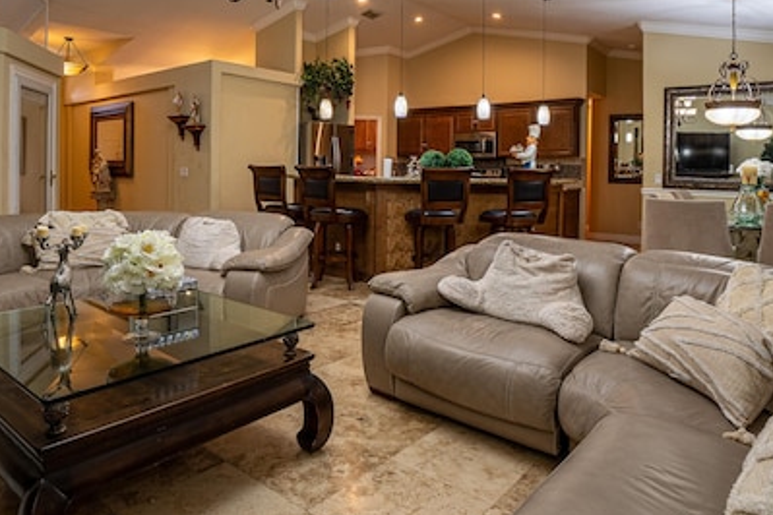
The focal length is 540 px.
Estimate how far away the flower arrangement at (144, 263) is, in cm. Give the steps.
Opposite edges: (104, 262), (183, 262)
Actual size ≈ 33.9 cm
Size in the image = 183 - 104 = 79 px
Depth = focal length × actual size / size in the image = 540 × 33.9 / 79 = 231.7 cm
